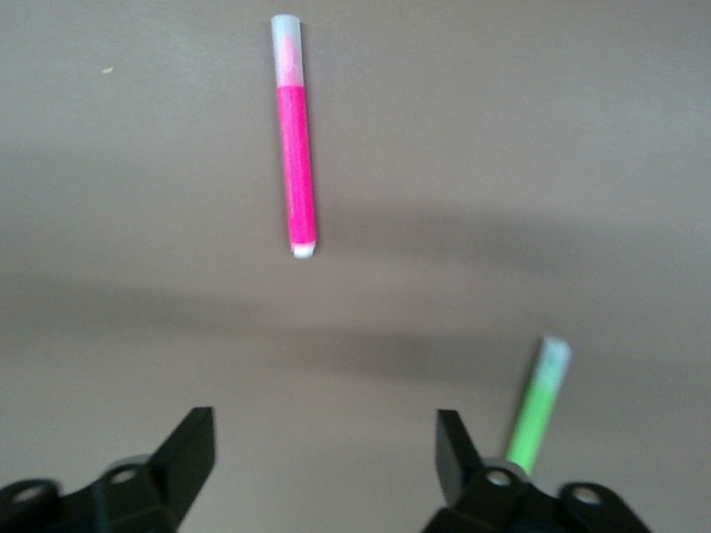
<question>Moving the green pen located at (x=553, y=355) toward the magenta pen located at (x=284, y=24): is that a move to the left or to the right in this view?</question>
<answer>Left</answer>
<question>For reaching the magenta pen located at (x=284, y=24), does the green pen located at (x=553, y=355) go up or down in the picture?</question>
<answer>Up</answer>
<question>Assess: does a 10cm forward motion of the gripper take the fingertips past the green pen located at (x=553, y=355)?</question>
<answer>No</answer>
